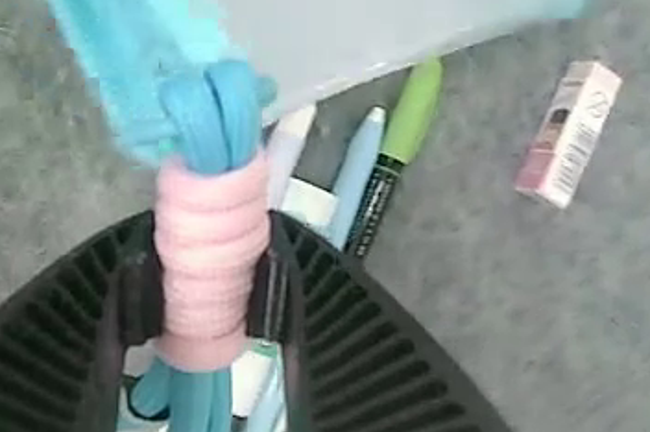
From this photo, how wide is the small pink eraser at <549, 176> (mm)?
23 mm
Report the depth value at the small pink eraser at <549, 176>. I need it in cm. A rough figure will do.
33 cm
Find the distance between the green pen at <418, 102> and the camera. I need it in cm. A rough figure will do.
32 cm
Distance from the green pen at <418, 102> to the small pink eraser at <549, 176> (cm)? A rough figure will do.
6 cm
